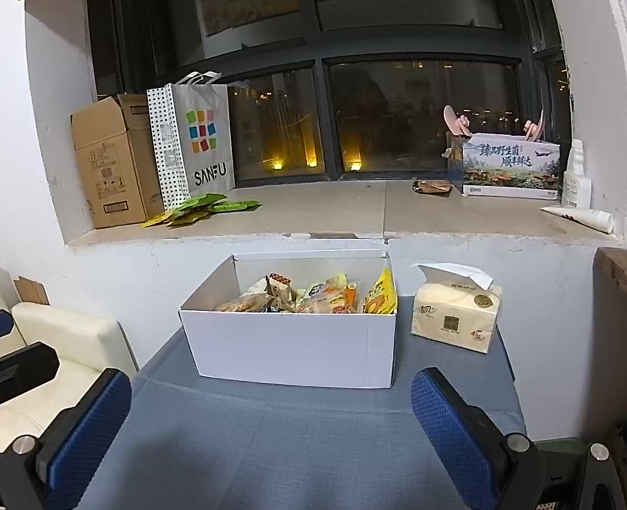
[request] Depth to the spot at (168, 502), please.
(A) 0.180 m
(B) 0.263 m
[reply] B
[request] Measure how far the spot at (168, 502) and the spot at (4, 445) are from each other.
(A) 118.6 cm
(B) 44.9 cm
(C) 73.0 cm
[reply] C
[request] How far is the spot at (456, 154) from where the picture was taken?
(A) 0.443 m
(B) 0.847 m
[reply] B
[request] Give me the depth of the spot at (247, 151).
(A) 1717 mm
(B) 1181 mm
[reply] B
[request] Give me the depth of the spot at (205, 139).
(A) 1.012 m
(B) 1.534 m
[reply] A
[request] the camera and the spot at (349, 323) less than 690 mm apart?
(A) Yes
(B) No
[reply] A
